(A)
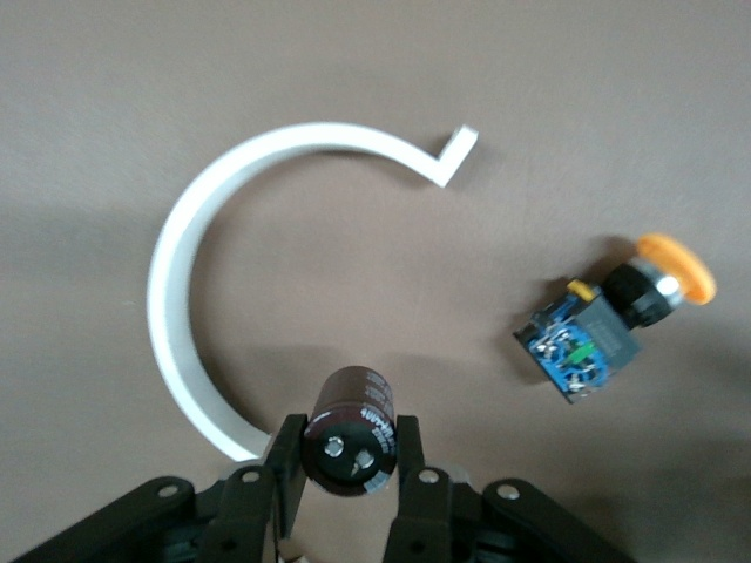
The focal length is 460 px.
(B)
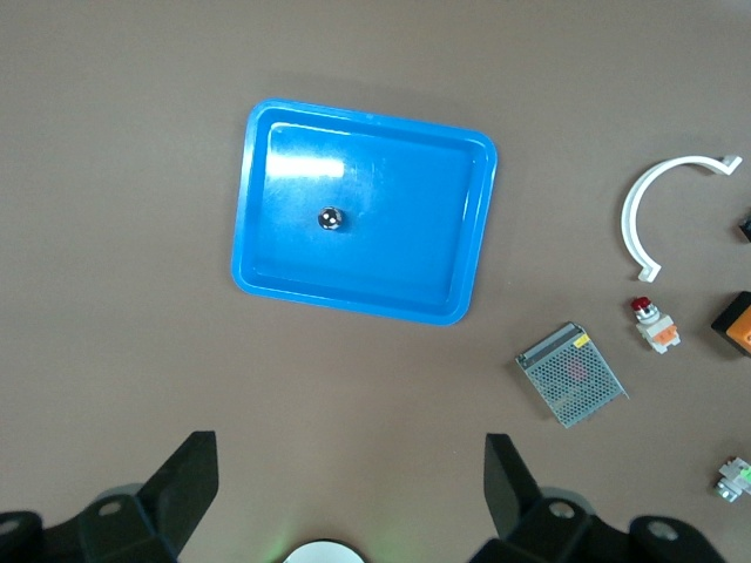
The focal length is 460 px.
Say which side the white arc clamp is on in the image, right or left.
right
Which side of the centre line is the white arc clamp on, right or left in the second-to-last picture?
left
